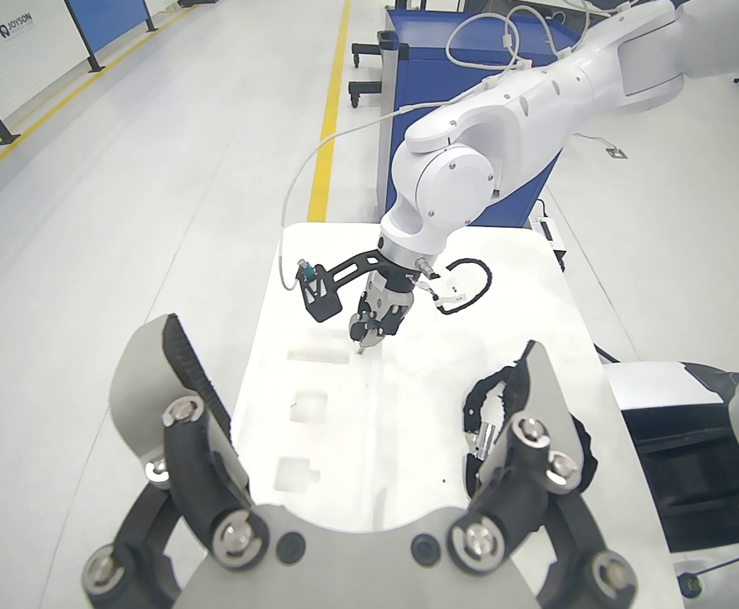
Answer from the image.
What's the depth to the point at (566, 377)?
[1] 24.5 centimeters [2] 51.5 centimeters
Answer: 2
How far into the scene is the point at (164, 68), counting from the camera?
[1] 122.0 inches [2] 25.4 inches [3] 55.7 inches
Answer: 1
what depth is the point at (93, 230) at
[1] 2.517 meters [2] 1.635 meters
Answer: 2
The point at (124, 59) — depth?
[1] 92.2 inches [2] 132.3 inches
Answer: 2
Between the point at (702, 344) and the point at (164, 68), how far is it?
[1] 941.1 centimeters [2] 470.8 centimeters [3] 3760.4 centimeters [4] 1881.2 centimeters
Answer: 2
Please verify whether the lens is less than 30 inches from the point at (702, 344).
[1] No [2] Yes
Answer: 1
